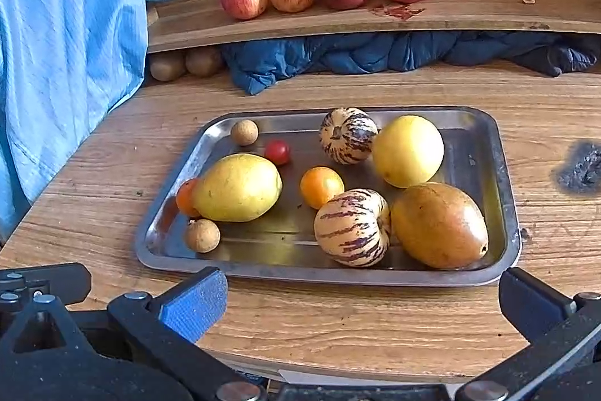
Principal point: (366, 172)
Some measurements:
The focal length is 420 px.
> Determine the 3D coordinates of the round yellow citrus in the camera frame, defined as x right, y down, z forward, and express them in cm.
(3.3, -1.4, 32.0)
